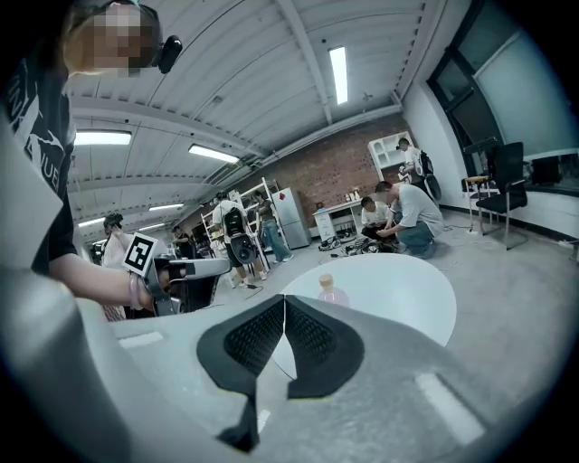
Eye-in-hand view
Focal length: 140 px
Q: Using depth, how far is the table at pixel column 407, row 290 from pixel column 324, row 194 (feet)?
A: Approximately 11.2 ft
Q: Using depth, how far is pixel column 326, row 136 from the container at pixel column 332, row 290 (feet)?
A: Approximately 12.5 ft
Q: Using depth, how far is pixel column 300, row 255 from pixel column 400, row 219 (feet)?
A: Approximately 6.4 ft
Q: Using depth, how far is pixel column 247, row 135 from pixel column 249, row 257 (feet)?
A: Approximately 8.5 ft
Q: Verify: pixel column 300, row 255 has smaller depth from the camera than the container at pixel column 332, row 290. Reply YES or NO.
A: NO
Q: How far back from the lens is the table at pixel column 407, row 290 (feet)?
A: Approximately 0.8 ft
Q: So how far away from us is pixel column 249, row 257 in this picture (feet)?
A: Approximately 6.3 ft
